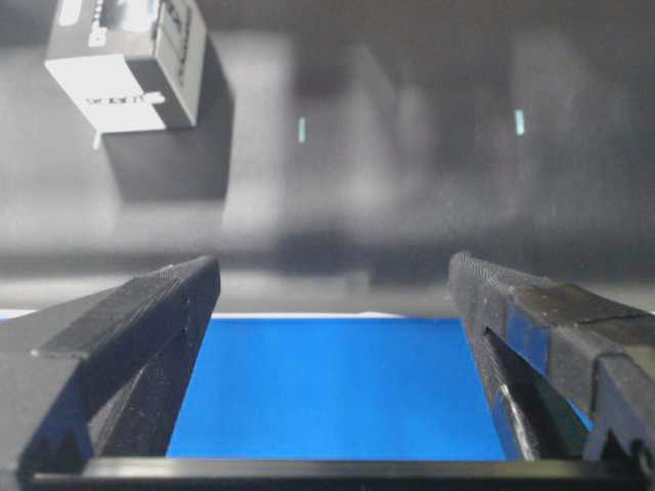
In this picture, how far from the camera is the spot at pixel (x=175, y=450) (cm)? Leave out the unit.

26.9

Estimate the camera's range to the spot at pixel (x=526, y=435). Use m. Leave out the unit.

0.123

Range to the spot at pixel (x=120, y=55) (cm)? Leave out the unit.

26.6

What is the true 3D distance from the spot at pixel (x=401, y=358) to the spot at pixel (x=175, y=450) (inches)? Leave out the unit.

3.9

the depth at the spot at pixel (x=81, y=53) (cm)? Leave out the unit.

26.9

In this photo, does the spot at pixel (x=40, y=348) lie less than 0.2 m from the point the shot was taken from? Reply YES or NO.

YES

